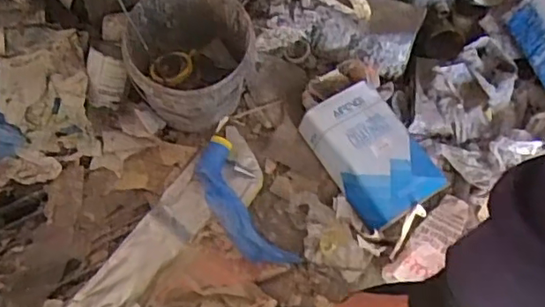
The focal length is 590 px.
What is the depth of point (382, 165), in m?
1.244
